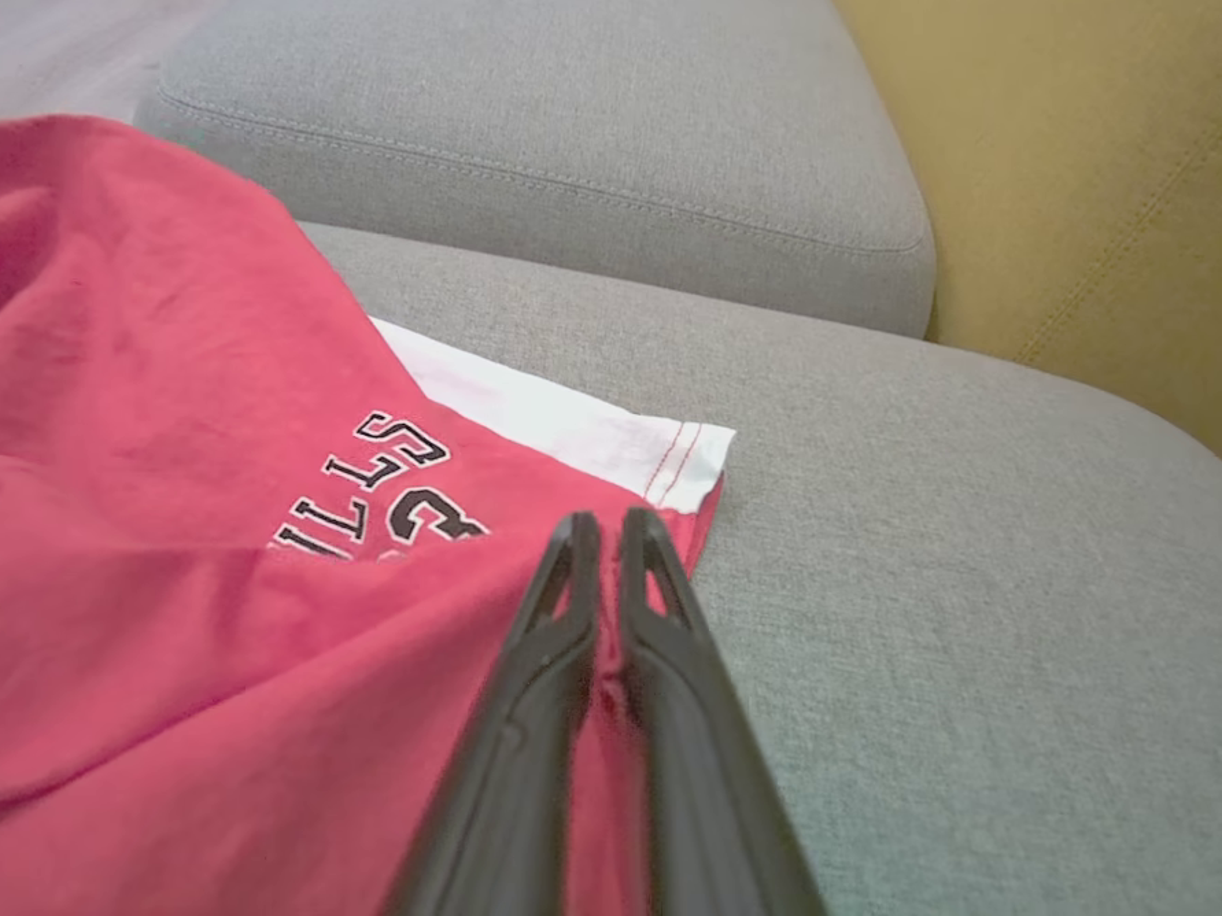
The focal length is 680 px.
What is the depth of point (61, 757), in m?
0.094
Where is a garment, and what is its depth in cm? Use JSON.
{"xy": [102, 550], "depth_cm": 10.5}
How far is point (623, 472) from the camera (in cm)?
19.6
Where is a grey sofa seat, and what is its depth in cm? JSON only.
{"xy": [578, 98], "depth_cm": 43.2}
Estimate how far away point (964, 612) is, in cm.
20.1
